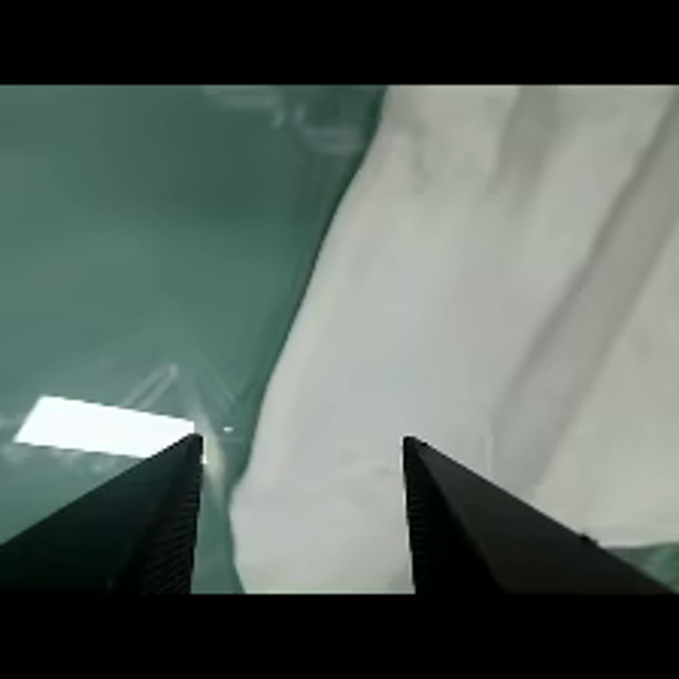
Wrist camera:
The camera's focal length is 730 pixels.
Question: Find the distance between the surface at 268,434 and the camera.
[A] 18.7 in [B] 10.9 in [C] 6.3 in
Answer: [B] 10.9 in

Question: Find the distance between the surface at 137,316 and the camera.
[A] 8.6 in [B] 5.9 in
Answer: [A] 8.6 in

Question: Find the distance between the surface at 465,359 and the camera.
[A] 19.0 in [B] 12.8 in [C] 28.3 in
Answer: [B] 12.8 in

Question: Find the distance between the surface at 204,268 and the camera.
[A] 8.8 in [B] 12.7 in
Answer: [A] 8.8 in

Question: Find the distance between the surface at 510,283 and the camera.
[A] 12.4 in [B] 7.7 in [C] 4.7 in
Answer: [A] 12.4 in

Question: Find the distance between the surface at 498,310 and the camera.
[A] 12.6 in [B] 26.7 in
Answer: [A] 12.6 in

